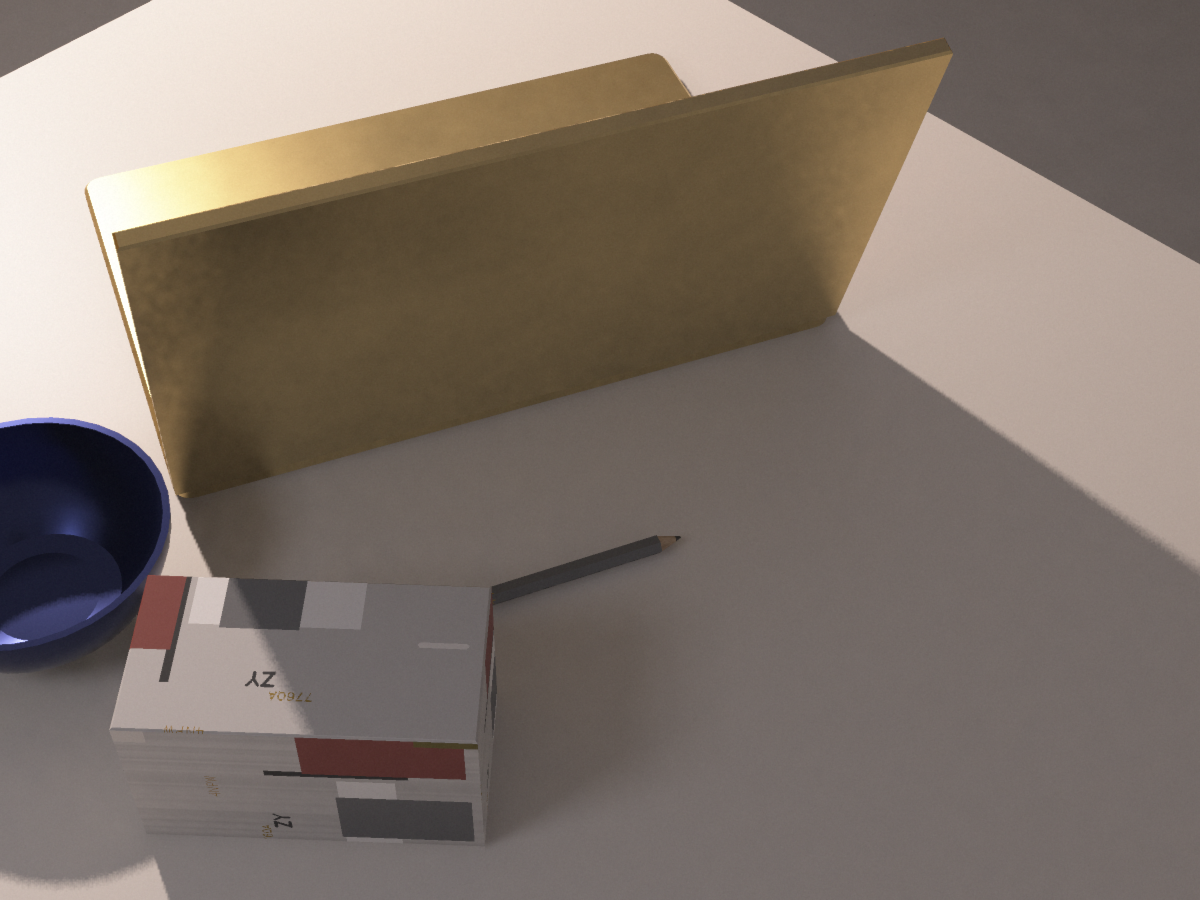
the spot at pixel (206, 503) camera distance	78 centimetres
the laptop at pixel (492, 251) camera distance	68 centimetres
the spot at pixel (654, 159) camera distance	67 centimetres
the spot at pixel (923, 752) camera distance	70 centimetres
the spot at pixel (134, 640) camera distance	64 centimetres
the spot at pixel (732, 197) camera distance	71 centimetres
direct distance the laptop at pixel (492, 251)–the spot at pixel (574, 263)	4 centimetres
distance between the spot at pixel (923, 752) and the spot at pixel (206, 503)	32 centimetres
